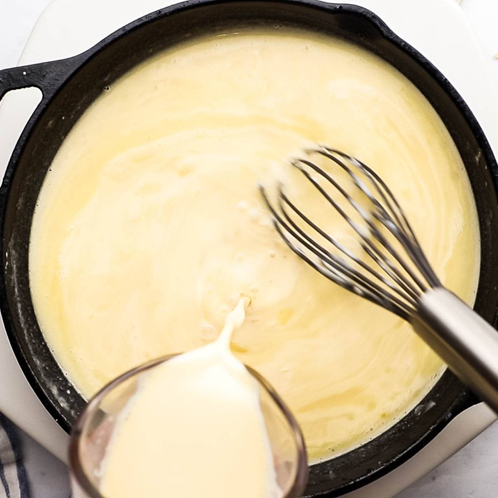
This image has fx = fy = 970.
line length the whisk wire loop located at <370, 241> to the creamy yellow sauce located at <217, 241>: 9 centimetres
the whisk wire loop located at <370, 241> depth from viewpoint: 56 centimetres
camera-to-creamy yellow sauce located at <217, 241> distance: 56 centimetres
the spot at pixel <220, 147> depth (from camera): 57 centimetres
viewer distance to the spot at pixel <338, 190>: 56 centimetres
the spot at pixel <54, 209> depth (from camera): 57 centimetres
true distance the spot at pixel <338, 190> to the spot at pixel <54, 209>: 17 centimetres
